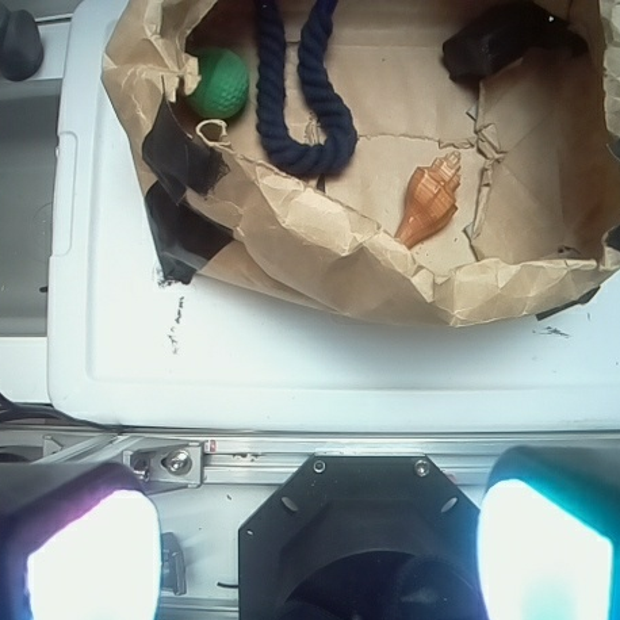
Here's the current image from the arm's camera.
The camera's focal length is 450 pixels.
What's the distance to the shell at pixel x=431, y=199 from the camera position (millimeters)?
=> roughly 264mm
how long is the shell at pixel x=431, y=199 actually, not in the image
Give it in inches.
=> roughly 2.0in
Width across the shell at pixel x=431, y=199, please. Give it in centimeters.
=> roughly 3.1cm
